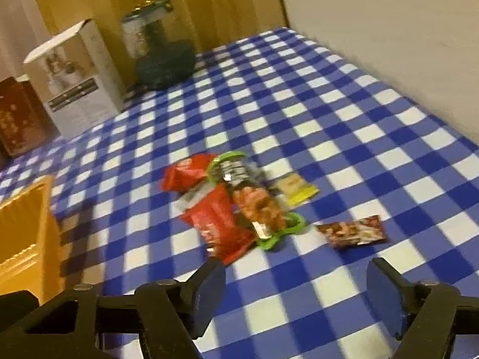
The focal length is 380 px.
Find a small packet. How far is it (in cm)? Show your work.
Position in the image: (353, 232)
Edges: (324, 238), (384, 227)
Size in the image = sqrt((384 - 324)^2 + (238 - 227)^2) = 61 px
Physical size ≈ 5.0 cm
Distance from the camera = focal length * physical size / size in the image = 380 * 5.0 / 61 = 31.1 cm
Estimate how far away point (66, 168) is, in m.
0.55
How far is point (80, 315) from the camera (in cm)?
7.0
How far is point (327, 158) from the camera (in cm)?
40.0
